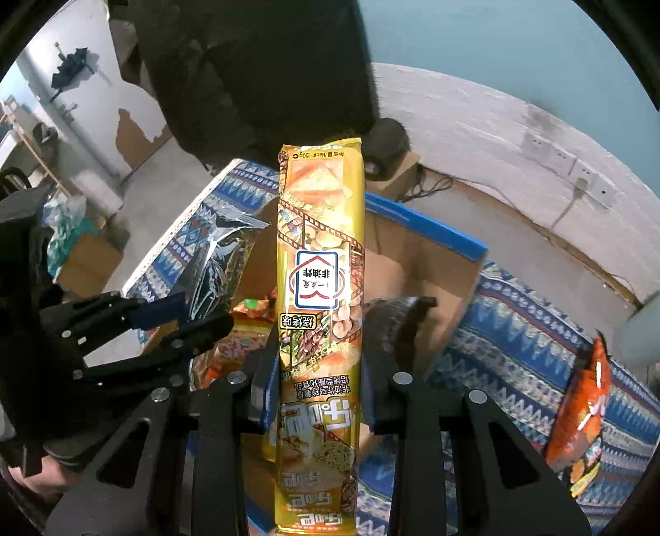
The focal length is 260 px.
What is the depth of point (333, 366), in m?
0.097
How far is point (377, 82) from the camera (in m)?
0.661
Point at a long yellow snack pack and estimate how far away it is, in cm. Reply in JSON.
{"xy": [321, 181], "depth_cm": 11.0}
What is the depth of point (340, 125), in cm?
68.8
